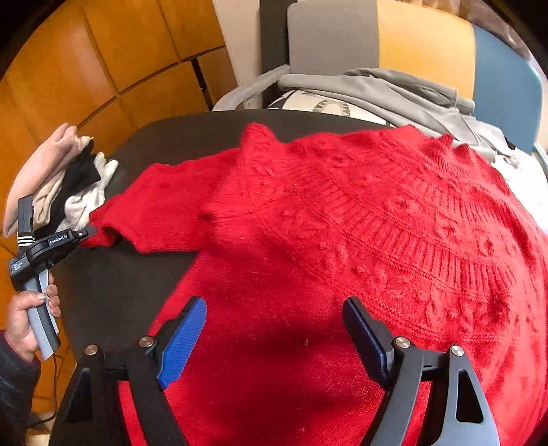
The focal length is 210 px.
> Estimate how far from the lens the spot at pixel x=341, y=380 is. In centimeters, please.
10.6 centimeters
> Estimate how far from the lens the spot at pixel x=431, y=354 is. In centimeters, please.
6.1 centimeters
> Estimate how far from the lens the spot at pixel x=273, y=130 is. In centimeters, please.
31.5 centimeters
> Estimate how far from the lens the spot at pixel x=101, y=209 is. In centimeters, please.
28.7 centimeters
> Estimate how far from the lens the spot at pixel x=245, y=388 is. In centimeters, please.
11.4 centimeters
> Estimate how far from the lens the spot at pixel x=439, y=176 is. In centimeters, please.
17.8 centimeters
